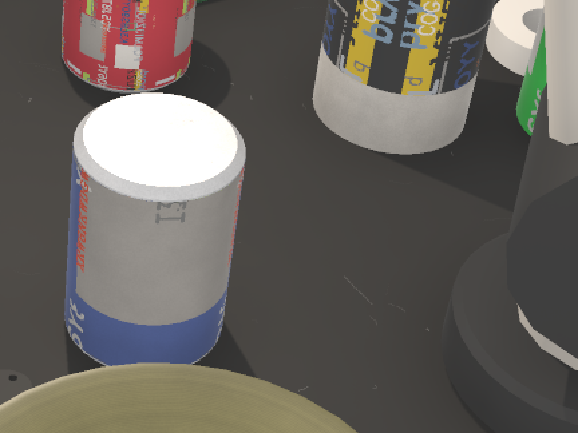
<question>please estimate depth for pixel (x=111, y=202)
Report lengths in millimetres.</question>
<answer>That's 649 mm.</answer>
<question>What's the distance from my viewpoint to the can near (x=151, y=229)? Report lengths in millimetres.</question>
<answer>652 mm, roughly.</answer>
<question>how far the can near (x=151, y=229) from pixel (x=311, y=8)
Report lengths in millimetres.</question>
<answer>Somewhere around 351 mm.</answer>
